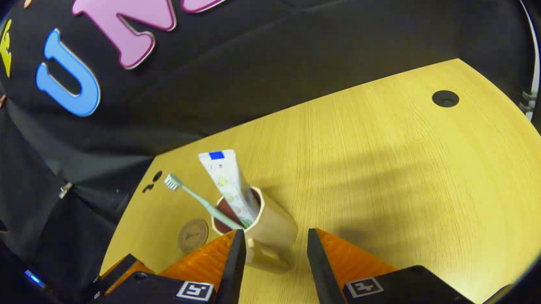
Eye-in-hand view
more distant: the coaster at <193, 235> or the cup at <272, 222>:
The coaster.
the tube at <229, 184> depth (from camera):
22.0 centimetres.
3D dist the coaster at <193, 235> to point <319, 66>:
47.2 centimetres.
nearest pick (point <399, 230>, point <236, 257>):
Point <236, 257>.
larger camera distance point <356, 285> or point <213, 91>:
Point <213, 91>.
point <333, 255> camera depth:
10.2 centimetres.
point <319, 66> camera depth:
38.3 centimetres.
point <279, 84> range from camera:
43.4 centimetres.
